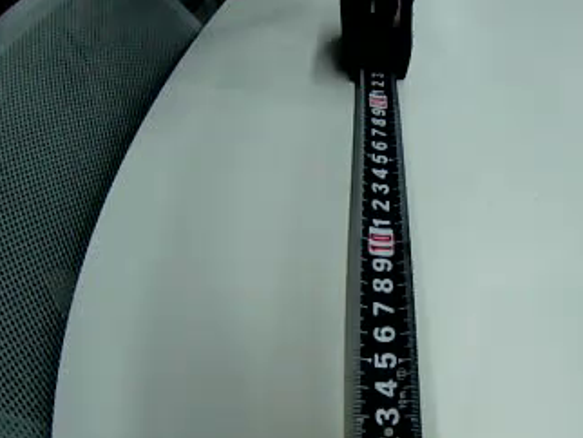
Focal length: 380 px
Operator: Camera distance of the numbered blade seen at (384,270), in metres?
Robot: Depth: 0.149 m.
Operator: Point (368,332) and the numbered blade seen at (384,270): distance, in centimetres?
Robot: About 2.9 cm.
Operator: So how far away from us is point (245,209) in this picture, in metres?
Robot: That's 0.200 m.
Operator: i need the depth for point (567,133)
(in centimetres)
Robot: Around 18.6 cm.
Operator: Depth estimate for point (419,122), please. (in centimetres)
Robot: Point (419,122) sits about 21.1 cm away.
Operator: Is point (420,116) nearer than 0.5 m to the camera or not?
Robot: yes
